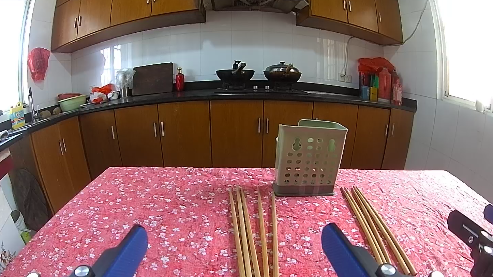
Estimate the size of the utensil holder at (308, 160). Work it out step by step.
Real size ~ 15.9 cm
Edges: (306, 196), (313, 119)
Size in the image = sqrt((313 - 306)**2 + (196 - 119)**2) = 77 px
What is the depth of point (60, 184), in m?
1.172
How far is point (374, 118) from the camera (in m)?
1.472
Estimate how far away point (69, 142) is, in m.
1.269
